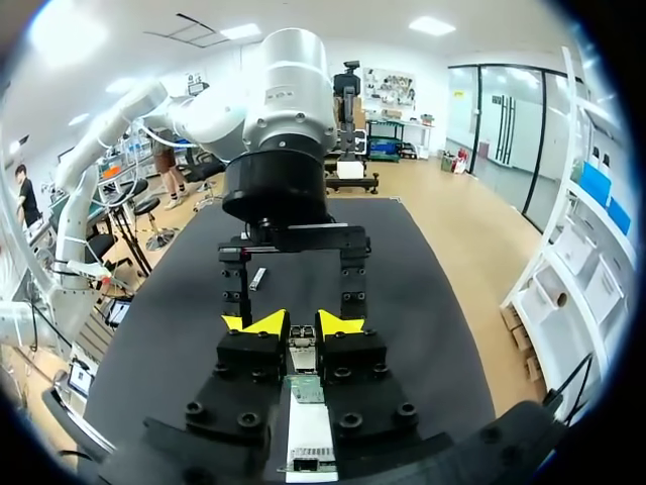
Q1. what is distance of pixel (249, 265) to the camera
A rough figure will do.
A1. About 44 cm.

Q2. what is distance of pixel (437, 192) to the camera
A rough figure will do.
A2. About 240 cm.

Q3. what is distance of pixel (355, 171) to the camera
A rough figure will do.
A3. About 228 cm.

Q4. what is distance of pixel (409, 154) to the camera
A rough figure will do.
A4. About 358 cm.

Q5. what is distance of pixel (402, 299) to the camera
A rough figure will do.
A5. About 34 cm.

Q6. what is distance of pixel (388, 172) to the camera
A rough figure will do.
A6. About 299 cm.

